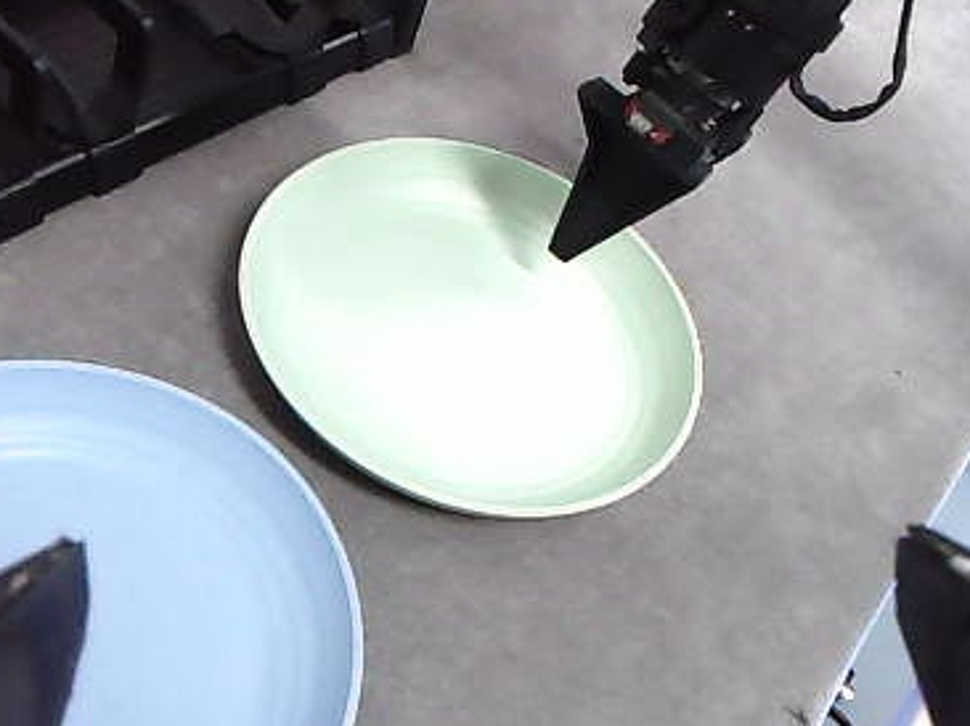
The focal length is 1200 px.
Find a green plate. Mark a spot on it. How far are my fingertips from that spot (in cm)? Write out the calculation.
Where the fingertips would meet: at (494, 573), depth: about 13.3 cm
Green plate: at (420, 332), depth: about 51.0 cm
Forward = object depth - fingertip depth = 51.0 - 13.3 = 37.7 cm
Right of the fingertips: about -3.2 cm
Down from the fingertips: about -2.6 cm
Distance = sqrt(forward^2 + right^2 + down^2) = sqrt(37.7^2 + (-3.2)^2 + (-2.6)^2) = 37.9 cm
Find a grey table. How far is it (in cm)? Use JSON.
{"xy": [820, 488], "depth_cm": 52.9}
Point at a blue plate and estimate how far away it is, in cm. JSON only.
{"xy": [170, 647], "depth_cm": 38.9}
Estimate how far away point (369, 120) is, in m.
0.59
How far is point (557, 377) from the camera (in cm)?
52.0
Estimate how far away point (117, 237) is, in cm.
49.6
